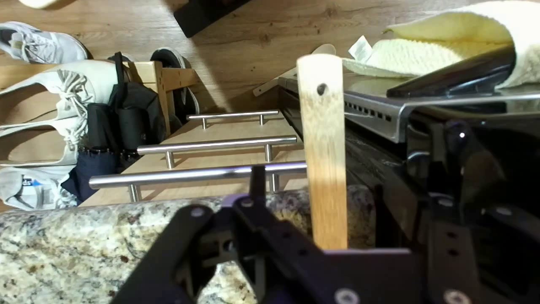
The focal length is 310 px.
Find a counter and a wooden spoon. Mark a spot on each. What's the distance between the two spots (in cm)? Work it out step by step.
Counter: pixel (80, 247), depth ≈ 19.5 cm
Wooden spoon: pixel (326, 160), depth ≈ 18.7 cm
Offset across the image ≈ 16.3 cm
Depth offset = 19.5 - 18.7 = 0.8 cm
Straight-line distance = √(offset across the image² + depth offset²) = √(16.3² + 0.8²) = 16.3 cm
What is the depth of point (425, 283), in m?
0.082
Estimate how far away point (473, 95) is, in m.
0.193
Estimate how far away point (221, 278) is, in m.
0.209
